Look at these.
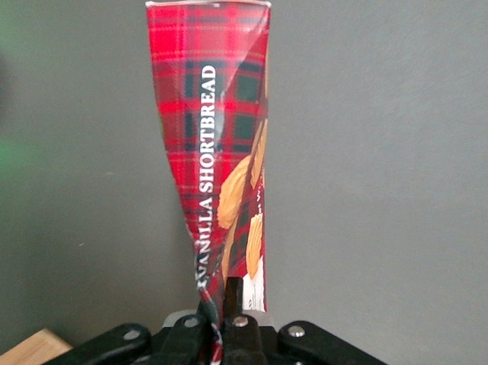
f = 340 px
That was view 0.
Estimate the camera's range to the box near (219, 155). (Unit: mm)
109mm

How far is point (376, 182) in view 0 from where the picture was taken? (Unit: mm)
362mm

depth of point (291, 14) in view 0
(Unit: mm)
369mm

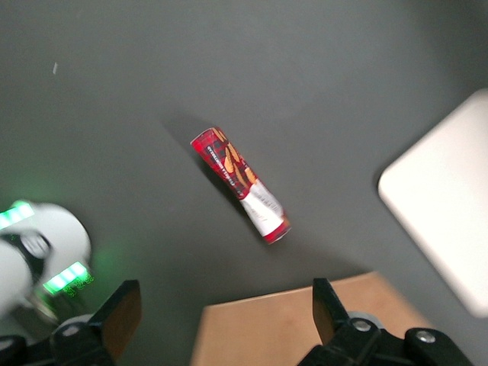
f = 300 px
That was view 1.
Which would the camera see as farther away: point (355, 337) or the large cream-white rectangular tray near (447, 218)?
the large cream-white rectangular tray near (447, 218)

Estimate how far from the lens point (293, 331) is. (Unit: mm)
476mm

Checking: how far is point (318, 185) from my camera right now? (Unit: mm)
573mm

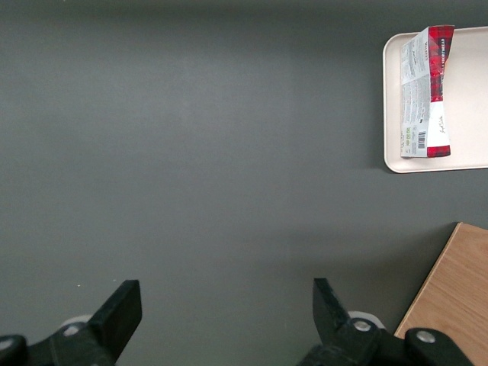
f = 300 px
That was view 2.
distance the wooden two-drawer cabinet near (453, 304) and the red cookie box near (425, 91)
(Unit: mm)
380mm

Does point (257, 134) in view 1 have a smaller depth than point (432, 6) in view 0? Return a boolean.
false

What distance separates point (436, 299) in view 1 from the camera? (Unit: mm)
607mm

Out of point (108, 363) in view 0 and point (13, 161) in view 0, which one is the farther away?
point (13, 161) in view 0

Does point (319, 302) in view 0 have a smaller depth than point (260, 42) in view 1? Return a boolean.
true

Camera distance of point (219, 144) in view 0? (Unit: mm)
108mm

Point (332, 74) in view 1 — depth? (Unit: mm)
539mm

